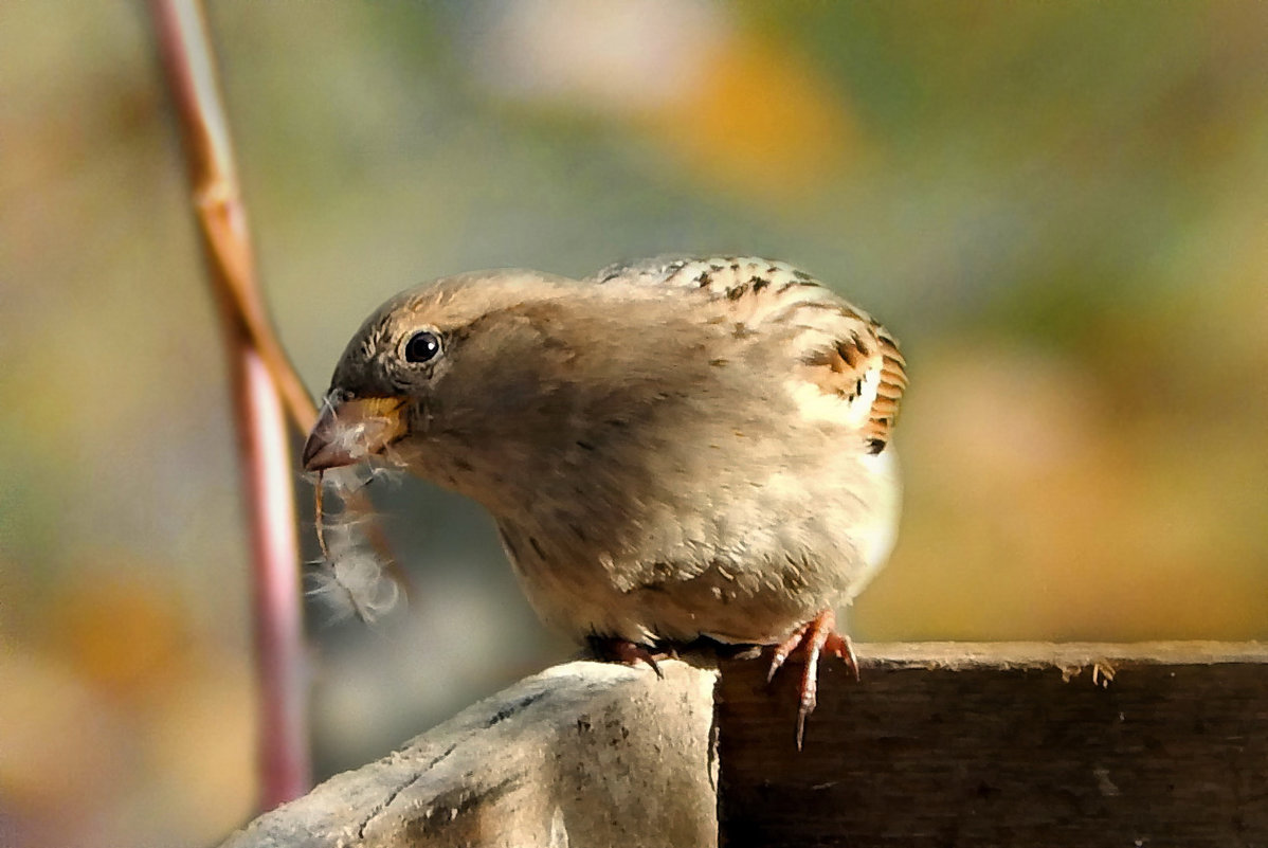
The real-world width of the bird is close to 54 mm.
From the viewpoint of this photo, the bird is 206 mm away.
